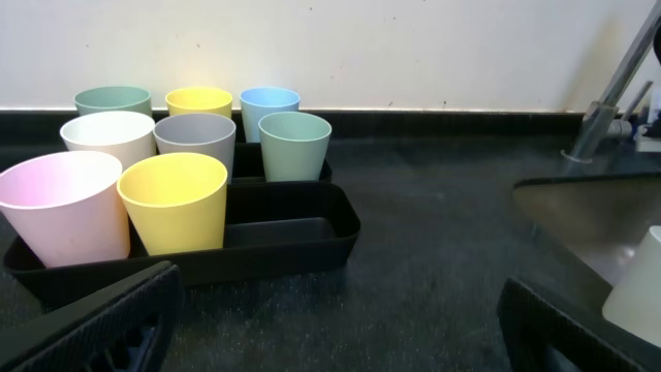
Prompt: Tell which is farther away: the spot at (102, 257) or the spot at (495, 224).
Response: the spot at (495, 224)

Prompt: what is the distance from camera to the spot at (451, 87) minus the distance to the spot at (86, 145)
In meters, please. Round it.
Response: about 0.29 m

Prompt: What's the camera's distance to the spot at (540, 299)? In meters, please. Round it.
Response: about 0.08 m

